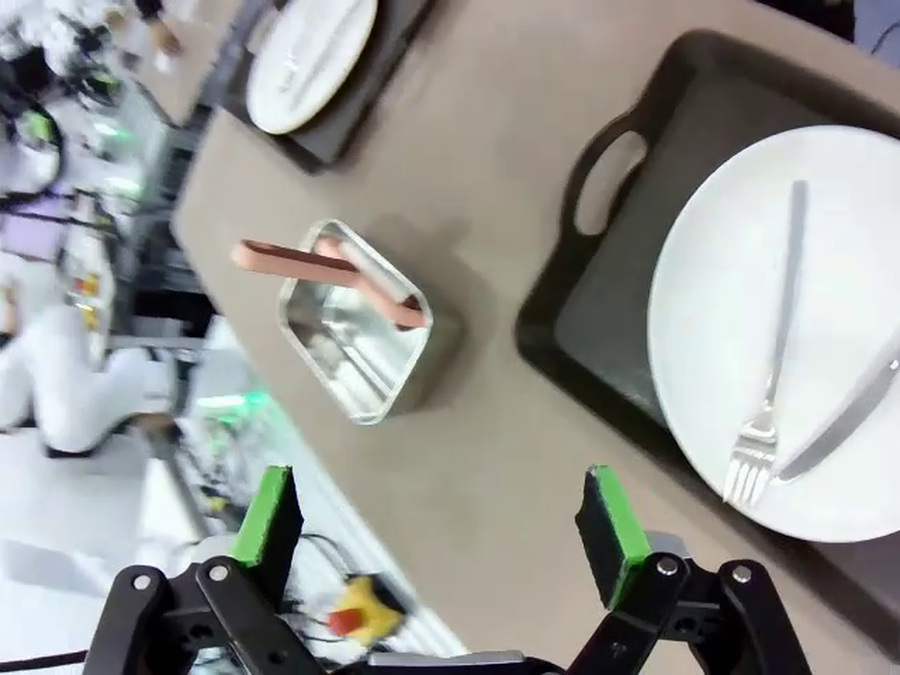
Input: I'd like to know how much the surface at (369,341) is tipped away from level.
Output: 0°
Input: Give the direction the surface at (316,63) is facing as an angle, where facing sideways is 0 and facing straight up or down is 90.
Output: 86°
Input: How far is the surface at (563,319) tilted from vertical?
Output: 89°
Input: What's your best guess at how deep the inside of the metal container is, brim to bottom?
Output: 5.5 centimetres
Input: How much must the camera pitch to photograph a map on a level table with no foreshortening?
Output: 37°
